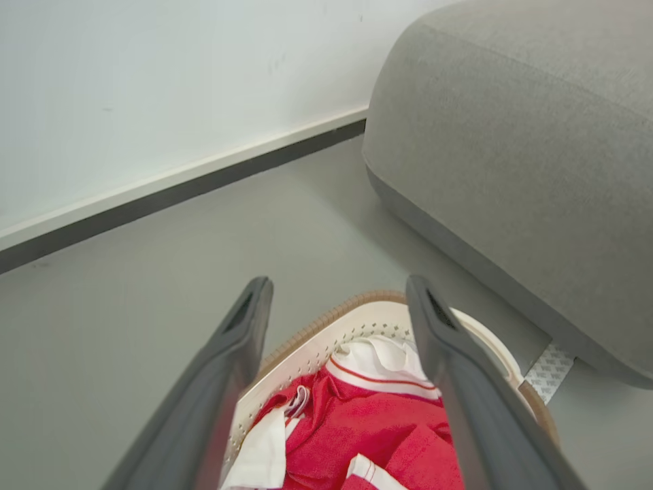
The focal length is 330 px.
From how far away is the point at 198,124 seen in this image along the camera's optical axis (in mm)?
585

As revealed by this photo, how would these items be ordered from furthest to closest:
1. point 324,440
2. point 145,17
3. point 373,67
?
point 373,67 → point 145,17 → point 324,440

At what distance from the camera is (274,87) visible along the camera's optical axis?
634 millimetres

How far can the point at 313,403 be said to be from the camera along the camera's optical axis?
0.325 meters

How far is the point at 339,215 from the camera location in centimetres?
65.5

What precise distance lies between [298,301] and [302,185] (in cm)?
28.8

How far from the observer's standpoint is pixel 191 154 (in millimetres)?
610

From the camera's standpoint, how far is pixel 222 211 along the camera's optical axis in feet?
2.109

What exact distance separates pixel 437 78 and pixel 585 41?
15.8 cm

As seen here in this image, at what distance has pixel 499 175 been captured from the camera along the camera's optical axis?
1.288 ft

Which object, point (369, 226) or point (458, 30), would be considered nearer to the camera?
point (458, 30)

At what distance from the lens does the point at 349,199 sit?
68.8 centimetres

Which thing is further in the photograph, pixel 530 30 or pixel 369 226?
pixel 369 226

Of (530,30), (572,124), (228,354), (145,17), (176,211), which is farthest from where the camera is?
(176,211)

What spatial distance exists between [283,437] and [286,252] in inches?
13.40

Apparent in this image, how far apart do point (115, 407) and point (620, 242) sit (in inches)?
23.44

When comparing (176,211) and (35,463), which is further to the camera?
(176,211)

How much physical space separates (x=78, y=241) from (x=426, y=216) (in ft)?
1.920

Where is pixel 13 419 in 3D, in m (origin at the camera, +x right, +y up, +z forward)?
(-0.378, -0.210, 0.376)

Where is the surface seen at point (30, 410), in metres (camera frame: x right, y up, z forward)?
(-0.362, -0.202, 0.385)

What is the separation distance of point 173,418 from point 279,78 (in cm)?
66.6

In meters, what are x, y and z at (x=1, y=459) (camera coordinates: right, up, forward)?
(-0.370, -0.243, 0.347)

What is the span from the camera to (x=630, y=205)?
0.306m
